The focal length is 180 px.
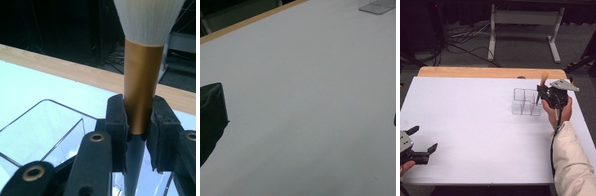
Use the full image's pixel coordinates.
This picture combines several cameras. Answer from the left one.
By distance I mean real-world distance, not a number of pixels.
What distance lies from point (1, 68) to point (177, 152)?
0.454 metres

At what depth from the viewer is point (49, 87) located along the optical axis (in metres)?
0.370

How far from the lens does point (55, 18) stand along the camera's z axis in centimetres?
146.1

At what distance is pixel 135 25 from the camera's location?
0.204ft

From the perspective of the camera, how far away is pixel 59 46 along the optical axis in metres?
1.621

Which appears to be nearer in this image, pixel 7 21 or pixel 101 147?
pixel 101 147

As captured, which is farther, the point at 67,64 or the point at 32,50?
the point at 32,50

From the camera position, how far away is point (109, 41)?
1754 millimetres

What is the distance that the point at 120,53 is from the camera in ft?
6.401

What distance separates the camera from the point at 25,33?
146.0 centimetres

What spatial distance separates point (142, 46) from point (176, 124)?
0.114ft

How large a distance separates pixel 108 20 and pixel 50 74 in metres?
1.262

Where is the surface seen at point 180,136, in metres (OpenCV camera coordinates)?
(0.032, 0.015, 0.067)

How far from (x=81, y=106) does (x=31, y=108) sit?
159 millimetres

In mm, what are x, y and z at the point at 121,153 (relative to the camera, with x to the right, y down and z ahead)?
(10, 24, 75)

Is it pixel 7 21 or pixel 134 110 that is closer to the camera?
pixel 134 110

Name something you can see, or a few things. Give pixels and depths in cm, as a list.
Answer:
- gold-ferruled makeup brush [142,77]: 7.5 cm

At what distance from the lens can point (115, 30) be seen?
1812mm
